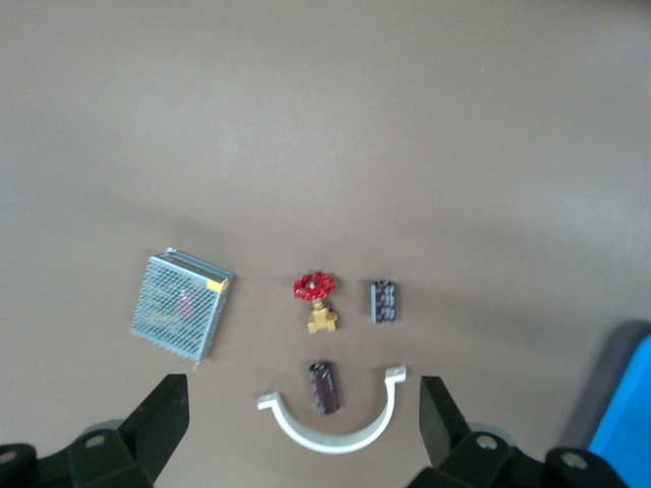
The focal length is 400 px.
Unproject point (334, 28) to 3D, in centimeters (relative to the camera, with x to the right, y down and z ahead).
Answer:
(0.6, -25.6, 45.8)

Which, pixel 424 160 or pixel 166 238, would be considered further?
pixel 166 238

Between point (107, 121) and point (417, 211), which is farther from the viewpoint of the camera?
point (107, 121)

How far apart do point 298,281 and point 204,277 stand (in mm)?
117

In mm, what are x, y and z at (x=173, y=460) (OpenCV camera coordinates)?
(-231, 314, 580)

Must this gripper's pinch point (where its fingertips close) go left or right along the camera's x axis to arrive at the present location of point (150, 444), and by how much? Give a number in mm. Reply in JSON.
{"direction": "left", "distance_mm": 44}

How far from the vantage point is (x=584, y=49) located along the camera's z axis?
428mm

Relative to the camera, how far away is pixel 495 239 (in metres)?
0.47

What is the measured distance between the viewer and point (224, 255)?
51.9 centimetres

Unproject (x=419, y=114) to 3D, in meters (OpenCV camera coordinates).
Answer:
(0.106, -0.157, 0.459)

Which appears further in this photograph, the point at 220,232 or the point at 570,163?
the point at 220,232

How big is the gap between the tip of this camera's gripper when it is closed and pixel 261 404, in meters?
0.39

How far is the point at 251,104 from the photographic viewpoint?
483 mm

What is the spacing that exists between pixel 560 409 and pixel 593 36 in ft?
1.44

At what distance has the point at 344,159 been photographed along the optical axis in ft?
1.57

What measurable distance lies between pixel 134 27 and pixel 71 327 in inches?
16.53

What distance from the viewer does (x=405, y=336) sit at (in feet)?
1.65

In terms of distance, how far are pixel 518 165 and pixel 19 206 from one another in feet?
2.17

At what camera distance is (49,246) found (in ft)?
1.81

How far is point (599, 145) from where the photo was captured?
440 millimetres

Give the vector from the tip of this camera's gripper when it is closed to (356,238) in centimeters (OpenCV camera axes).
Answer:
(4.5, -7.5, 32.8)

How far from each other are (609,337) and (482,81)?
0.34m

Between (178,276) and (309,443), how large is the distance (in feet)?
0.92

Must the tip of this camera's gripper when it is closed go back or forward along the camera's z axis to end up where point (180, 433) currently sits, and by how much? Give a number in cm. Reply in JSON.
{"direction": "back", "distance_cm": 2.3}

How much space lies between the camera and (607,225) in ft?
1.48
